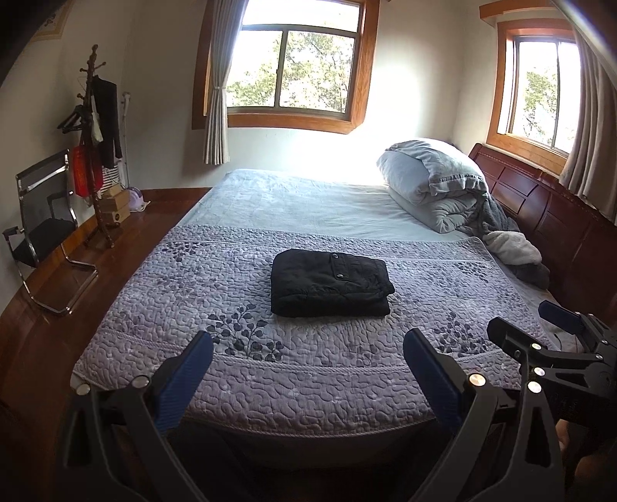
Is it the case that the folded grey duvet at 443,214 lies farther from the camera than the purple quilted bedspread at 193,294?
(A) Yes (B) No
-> (A) Yes
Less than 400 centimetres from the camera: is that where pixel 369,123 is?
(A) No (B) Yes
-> (B) Yes
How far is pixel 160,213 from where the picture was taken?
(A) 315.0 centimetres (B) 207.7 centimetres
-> (B) 207.7 centimetres
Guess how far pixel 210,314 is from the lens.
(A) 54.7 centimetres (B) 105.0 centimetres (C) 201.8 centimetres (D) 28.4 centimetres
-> (A) 54.7 centimetres
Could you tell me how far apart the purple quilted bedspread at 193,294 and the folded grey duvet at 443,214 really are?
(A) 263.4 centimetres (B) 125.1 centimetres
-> (B) 125.1 centimetres
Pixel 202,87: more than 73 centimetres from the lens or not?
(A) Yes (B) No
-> (A) Yes
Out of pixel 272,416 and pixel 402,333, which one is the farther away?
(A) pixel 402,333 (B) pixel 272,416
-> (A) pixel 402,333
